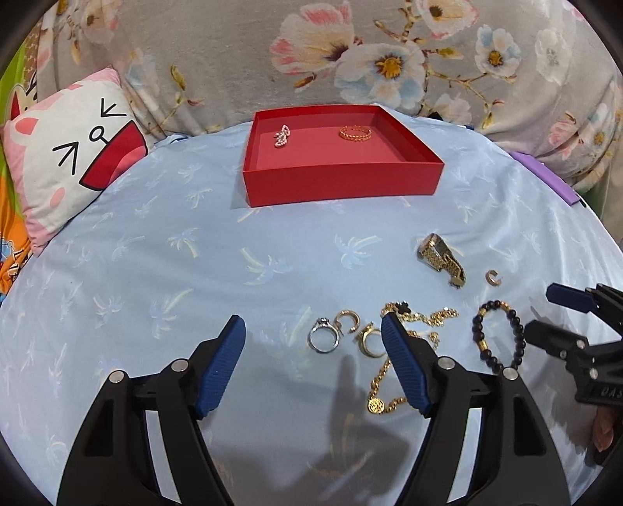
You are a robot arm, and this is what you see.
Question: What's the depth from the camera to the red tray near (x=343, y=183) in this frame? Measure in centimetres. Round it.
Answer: 26

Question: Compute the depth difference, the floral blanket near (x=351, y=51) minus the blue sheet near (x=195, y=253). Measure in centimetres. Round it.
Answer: 16

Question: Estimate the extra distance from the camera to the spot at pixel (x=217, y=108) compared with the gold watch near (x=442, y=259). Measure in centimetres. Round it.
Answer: 27

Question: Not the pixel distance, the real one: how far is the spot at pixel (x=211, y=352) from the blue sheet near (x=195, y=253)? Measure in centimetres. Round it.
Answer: 16

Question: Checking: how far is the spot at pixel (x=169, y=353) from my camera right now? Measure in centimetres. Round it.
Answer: 14

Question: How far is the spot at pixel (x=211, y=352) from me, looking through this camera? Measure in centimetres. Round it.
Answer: 8

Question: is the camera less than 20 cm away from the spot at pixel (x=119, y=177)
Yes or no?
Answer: no

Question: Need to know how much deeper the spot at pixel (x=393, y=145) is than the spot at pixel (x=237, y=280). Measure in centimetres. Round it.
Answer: 18

